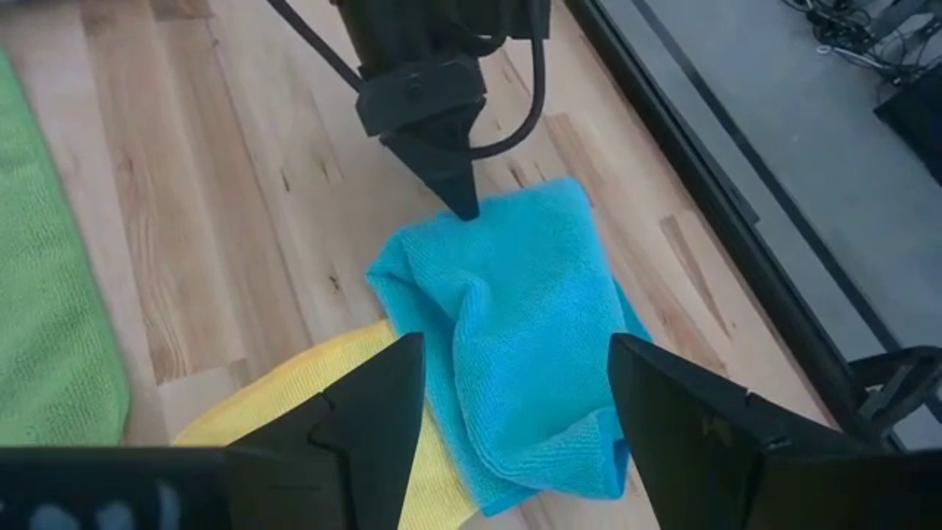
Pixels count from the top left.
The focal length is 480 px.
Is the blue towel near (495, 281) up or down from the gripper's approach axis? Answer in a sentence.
For pointing at the blue towel near (495, 281), the required vertical shift in the tool frame is down.
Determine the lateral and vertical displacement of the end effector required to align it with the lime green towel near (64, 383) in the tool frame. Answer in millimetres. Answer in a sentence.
The in-plane displacement from the gripper axis to the lime green towel near (64, 383) amounts to 214mm to the left and 81mm down.
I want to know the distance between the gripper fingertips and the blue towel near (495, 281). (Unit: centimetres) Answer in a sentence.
From the fingertips, the distance to the blue towel near (495, 281) comes to 17cm.
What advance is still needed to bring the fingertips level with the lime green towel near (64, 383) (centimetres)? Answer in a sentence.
To be level with the lime green towel near (64, 383), the gripper must still advance 10cm.
